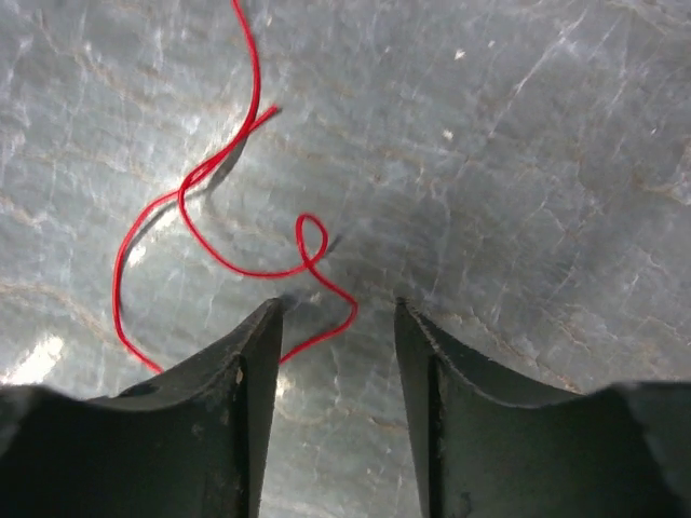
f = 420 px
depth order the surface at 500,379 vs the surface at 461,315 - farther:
the surface at 461,315
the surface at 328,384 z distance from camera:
15.8 cm
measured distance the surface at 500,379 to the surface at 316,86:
10.8 cm
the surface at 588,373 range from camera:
15.8 cm
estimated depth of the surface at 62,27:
13.7 cm
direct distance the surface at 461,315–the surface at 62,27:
16.7 cm
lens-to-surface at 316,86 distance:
14.1 cm
